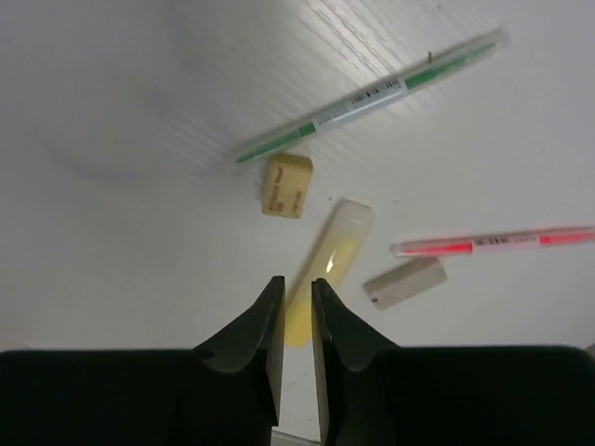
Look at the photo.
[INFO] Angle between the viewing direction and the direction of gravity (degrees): 35
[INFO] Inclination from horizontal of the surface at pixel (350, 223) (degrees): 4
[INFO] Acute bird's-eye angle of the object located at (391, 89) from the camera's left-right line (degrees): 24
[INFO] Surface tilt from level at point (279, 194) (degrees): 3
